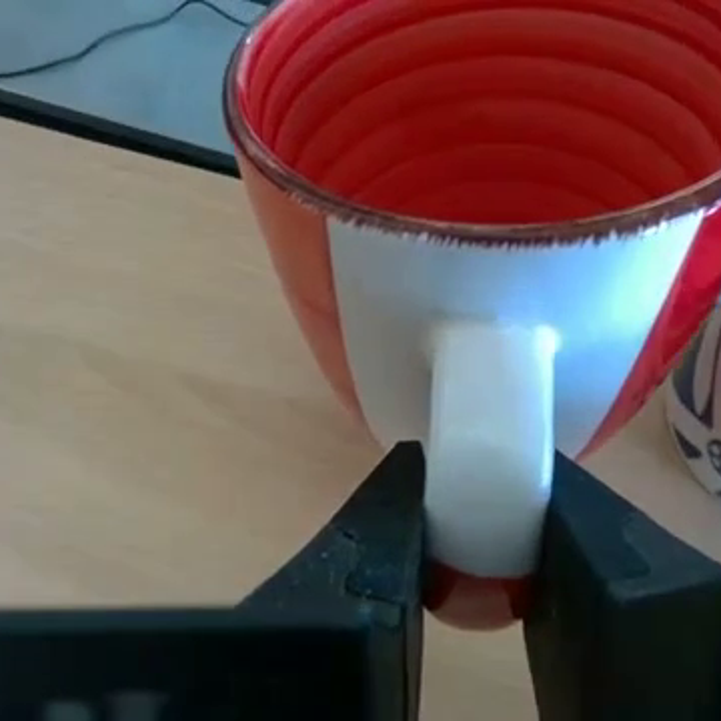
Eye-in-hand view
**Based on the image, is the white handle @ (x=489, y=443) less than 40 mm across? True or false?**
True.

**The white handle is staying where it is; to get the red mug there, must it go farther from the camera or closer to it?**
Closer.

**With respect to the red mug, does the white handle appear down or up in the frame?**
Down.

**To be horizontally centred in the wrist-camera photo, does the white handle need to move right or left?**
Left.

